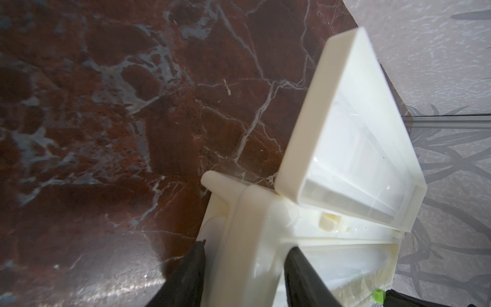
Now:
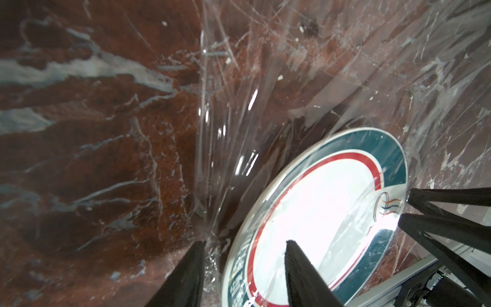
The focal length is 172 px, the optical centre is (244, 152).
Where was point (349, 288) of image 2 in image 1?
out of view
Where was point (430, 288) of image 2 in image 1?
out of view
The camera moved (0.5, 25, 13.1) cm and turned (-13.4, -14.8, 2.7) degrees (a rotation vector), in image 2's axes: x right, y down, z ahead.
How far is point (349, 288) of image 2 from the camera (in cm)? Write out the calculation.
Match in image 1: out of view, so can't triangulate
Depth ≈ 17.7 cm
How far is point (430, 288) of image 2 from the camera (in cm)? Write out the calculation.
Match in image 1: out of view, so can't triangulate
Depth ≈ 32.8 cm
